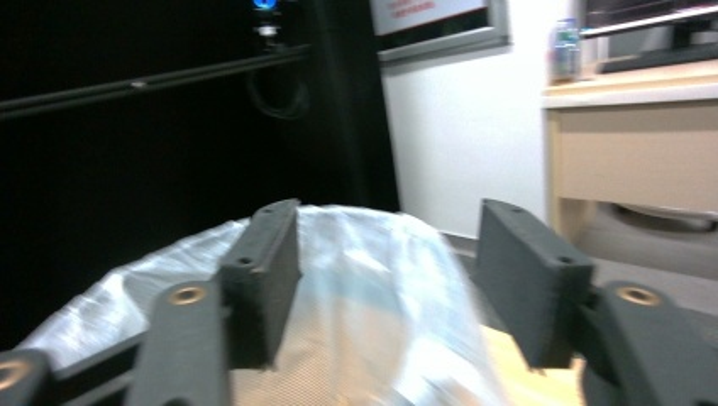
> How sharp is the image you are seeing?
Rather blurry overall
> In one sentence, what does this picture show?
It shows my dark gripper fingers in front of a clear plastic liner, in a room with a black panel, a white wall and a light wooden desk.
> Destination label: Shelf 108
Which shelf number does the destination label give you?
Shelf 108
> Checking: how far is the bag at x=109, y=312 from my camera right now, in cm? Tell me briefly.
Approximately 23.8 centimetres.
> How far off is the spot at x=574, y=73 from whoever took this picture, in cm? Tell me briefly.
Around 128.6 centimetres.
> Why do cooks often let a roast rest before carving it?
Resting helps the meat hold on to its juices when it is cut.
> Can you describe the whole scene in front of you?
My two dark gripper fingers are in front of a translucent plastic bag or liner, with a tan surface showing around it. Behind it are a large black panel with a bar and a small blue light, and a white wall with a framed sign. On the right is a light wooden desk with a bottle and what looks like a monitor on it.
